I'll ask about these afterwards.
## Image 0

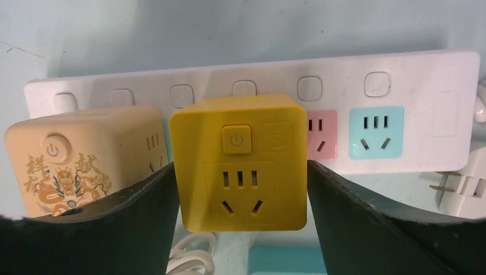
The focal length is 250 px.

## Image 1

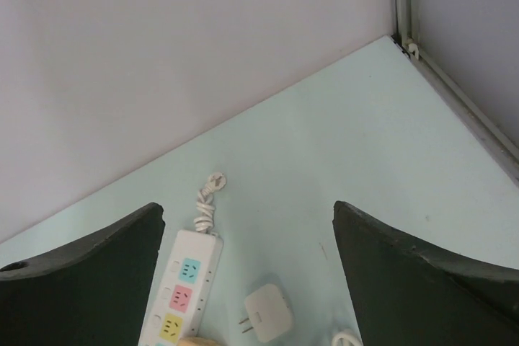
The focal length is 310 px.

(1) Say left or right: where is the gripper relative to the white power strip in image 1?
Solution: right
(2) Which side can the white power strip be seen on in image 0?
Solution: right
